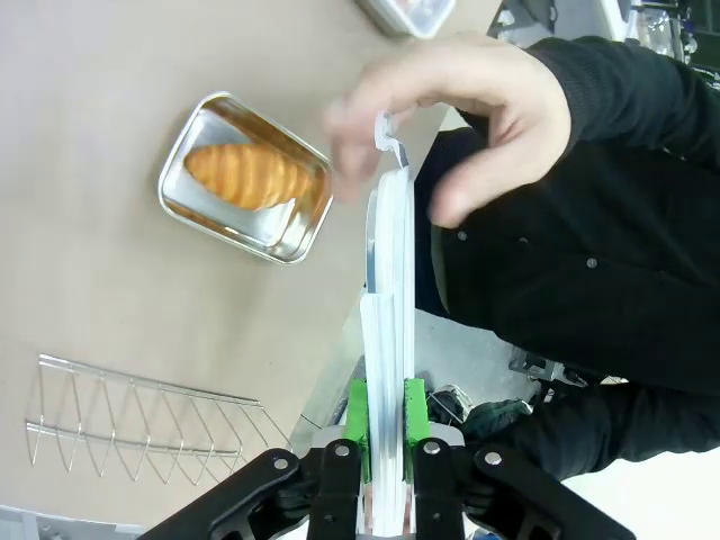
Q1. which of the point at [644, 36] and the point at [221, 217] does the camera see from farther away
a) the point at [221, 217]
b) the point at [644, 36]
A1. b) the point at [644, 36]

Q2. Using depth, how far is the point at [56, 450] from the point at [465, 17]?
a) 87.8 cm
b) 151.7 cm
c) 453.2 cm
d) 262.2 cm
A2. a) 87.8 cm

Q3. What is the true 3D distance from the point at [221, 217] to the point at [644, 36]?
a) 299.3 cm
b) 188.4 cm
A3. b) 188.4 cm

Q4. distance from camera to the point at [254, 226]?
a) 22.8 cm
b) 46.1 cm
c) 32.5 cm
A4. b) 46.1 cm

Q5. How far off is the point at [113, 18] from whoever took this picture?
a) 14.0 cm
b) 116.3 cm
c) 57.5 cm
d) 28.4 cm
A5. d) 28.4 cm

